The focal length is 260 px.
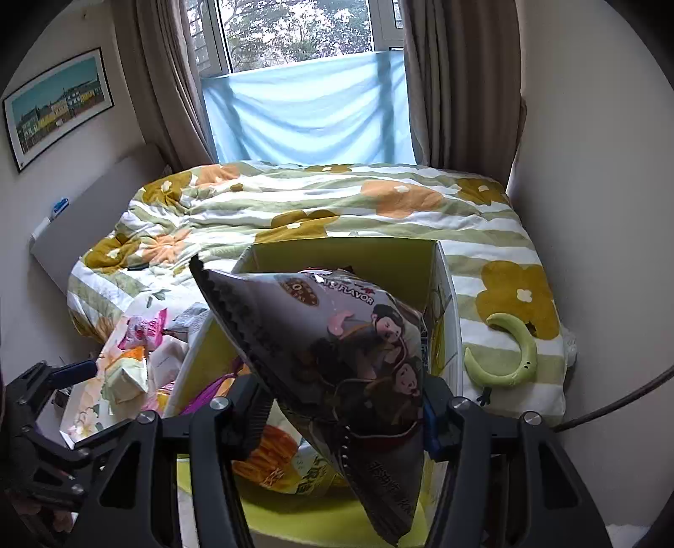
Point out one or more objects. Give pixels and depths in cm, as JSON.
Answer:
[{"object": "dark snack bag", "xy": [337, 363], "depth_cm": 8.0}, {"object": "green box", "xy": [337, 253], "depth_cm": 32.1}]

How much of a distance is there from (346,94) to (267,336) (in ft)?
4.78

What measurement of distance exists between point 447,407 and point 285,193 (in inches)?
40.77

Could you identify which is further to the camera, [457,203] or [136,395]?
[457,203]

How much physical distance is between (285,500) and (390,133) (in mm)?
1515

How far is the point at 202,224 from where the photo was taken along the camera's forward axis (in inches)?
39.00

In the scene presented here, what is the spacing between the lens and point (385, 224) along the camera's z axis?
31.87 inches

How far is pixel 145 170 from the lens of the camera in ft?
3.77

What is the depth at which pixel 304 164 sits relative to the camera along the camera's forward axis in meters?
1.44

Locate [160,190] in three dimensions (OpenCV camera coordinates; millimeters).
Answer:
(-944, -513, 1055)

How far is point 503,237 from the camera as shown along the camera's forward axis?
2.266ft

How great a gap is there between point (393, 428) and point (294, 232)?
2.577ft

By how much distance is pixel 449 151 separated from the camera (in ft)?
3.52

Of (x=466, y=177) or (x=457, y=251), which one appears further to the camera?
(x=466, y=177)

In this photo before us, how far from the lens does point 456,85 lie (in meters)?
0.80

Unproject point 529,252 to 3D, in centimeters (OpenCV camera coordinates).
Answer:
(58.6, -10.9, 63.0)

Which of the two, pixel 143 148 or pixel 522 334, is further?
pixel 143 148

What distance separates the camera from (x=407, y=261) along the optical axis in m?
0.31
